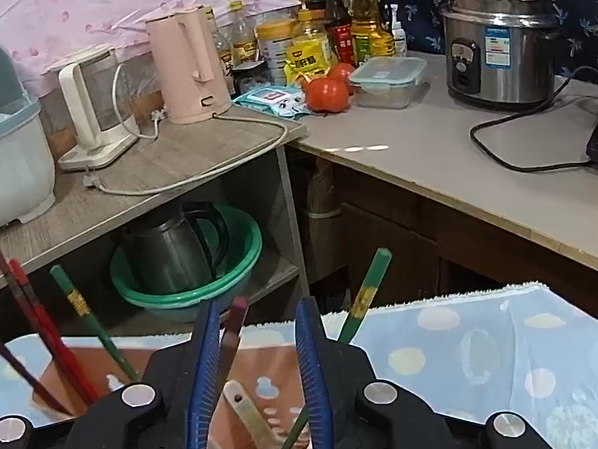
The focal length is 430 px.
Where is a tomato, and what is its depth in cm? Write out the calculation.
Pixel: (327, 94)
Edge pixels: (305, 95), (348, 95)
Size in the image = 348 − 305 = 43 px
Actual size ≈ 9.1 cm
Depth = focal length × actual size ÷ size in the image = 430 × 9.1 ÷ 43 = 91.0 cm
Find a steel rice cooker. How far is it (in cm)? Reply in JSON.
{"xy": [499, 16], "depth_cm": 62.9}
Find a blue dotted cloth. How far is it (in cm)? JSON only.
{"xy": [519, 350], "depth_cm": 31.9}
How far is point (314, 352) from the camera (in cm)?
9.5
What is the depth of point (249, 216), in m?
0.963
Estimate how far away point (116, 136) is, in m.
0.826
